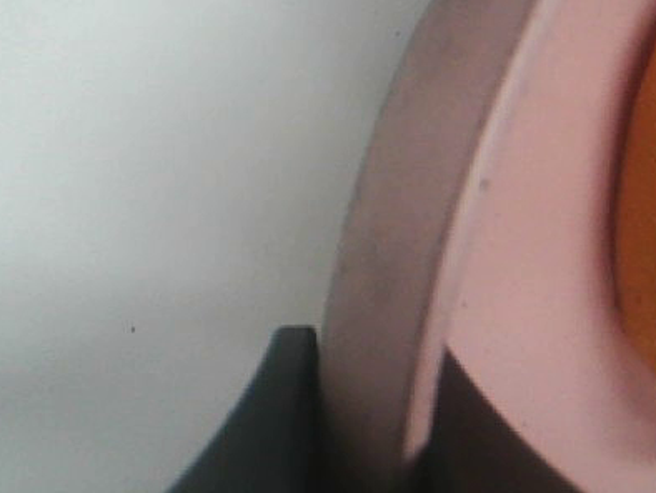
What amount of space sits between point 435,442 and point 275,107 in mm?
161

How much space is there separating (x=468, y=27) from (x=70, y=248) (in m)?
0.139

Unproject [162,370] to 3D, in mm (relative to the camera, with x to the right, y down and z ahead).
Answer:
(-43, 32, 223)

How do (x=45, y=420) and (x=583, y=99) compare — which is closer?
(x=583, y=99)

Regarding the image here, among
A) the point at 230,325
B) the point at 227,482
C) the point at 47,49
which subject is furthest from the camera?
the point at 230,325

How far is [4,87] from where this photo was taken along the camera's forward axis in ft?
0.604

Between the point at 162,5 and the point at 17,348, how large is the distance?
0.089m

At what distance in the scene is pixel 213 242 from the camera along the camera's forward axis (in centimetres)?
22.8

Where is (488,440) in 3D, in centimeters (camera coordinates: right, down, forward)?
(1.6, 2.0, 8.7)

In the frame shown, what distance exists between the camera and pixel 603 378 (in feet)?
0.511

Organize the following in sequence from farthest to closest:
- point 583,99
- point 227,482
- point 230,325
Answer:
point 230,325 > point 583,99 > point 227,482

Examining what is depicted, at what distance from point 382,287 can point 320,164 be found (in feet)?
0.536

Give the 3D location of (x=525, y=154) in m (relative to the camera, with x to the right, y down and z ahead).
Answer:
(0.031, -0.015, 0.131)

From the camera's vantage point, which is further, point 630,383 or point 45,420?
point 45,420

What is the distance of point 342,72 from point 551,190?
12.2cm

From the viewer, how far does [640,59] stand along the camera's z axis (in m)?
0.144

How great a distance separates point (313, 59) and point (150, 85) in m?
0.053

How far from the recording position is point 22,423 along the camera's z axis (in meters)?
0.201

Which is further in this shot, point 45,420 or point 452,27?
point 45,420

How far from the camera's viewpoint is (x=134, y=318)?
0.708 ft

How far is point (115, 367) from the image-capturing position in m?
0.214

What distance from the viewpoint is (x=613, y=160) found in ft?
0.484

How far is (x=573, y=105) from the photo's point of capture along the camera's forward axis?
0.444 feet
